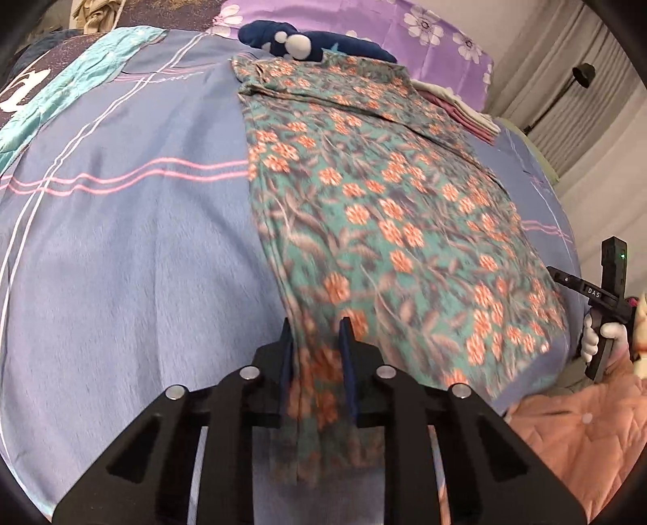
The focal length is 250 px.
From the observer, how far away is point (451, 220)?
211 mm

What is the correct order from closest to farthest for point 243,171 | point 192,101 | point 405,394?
point 405,394
point 243,171
point 192,101

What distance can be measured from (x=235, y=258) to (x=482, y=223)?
0.823 ft

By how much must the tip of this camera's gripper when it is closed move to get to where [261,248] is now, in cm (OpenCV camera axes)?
(-3.4, -4.3, 1.3)

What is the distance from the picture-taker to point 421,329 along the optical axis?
0.137 meters

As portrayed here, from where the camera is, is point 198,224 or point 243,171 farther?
point 243,171

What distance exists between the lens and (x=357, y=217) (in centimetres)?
17.3

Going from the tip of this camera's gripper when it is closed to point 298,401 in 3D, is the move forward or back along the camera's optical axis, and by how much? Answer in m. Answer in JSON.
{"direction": "back", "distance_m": 0.027}

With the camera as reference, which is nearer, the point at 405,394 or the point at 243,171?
the point at 405,394

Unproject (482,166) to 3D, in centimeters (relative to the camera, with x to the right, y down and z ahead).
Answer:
(29.6, -17.8, 35.6)

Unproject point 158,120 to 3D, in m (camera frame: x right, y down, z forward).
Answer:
(-0.175, -0.155, 0.191)

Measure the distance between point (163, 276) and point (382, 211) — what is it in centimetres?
15.9

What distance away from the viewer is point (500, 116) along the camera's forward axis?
113.3cm

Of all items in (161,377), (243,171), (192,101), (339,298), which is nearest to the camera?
(161,377)

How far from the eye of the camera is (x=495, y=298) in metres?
0.168

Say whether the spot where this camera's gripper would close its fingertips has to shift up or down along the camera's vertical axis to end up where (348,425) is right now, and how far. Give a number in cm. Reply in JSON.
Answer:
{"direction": "down", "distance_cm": 4.7}

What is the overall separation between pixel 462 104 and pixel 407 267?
0.573 m

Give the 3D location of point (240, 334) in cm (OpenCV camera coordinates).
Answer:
(-4.0, 3.6, 11.6)

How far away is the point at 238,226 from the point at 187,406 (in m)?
0.111

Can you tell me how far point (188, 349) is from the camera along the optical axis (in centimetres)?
10.4

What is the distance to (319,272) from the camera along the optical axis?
142mm

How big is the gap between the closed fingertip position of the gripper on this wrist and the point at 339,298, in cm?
2.0

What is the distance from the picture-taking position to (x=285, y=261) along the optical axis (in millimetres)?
141

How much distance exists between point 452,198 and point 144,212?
11.18 inches

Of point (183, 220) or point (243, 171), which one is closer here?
point (183, 220)

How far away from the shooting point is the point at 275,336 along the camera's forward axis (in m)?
0.121

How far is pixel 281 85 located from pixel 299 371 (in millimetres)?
341
